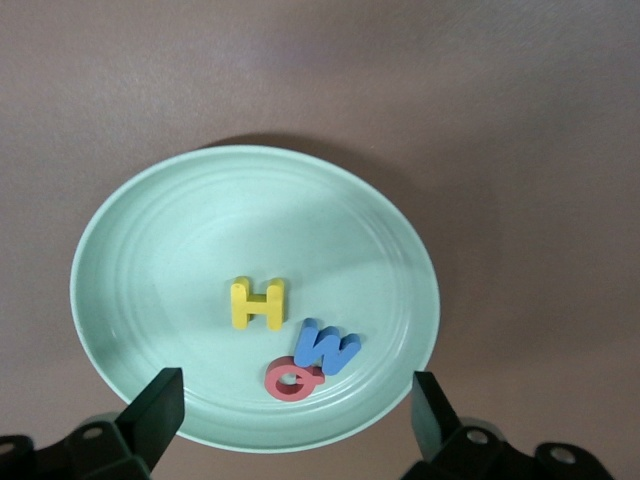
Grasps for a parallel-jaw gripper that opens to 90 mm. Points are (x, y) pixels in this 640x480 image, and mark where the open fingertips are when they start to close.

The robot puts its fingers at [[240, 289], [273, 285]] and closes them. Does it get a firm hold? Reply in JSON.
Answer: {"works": false, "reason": "too_narrow"}

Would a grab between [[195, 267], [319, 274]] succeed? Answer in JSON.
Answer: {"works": false, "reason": "slips"}

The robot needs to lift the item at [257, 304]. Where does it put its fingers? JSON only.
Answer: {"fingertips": [[216, 300], [301, 303]]}

